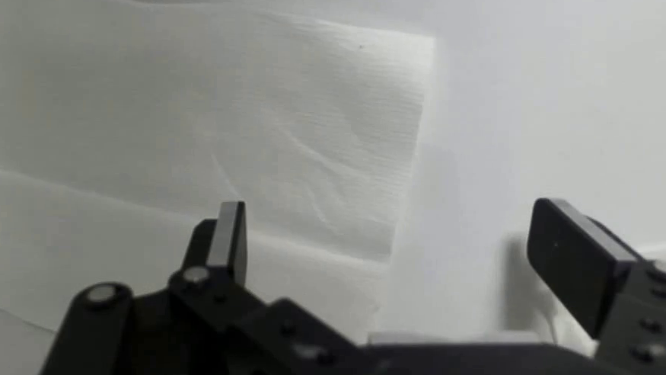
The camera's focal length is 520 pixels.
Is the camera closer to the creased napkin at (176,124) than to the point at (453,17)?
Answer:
no
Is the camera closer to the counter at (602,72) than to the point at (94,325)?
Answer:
no
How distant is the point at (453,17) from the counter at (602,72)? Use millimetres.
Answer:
48 millimetres
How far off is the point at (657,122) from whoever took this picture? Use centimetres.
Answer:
16.8 centimetres
